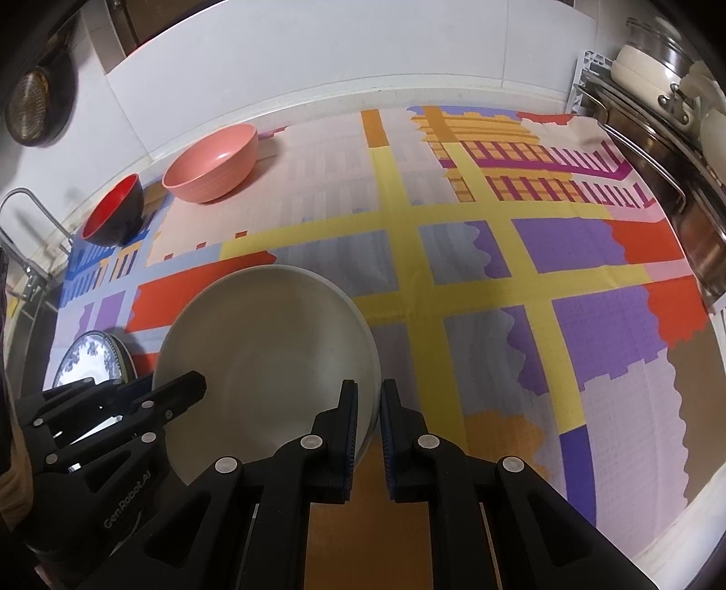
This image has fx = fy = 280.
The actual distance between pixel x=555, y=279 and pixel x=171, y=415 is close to 260 millimetres.
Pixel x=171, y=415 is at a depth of 104 millimetres.
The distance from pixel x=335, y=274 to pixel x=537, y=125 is 383 millimetres.
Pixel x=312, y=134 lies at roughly 298 millimetres from the camera.
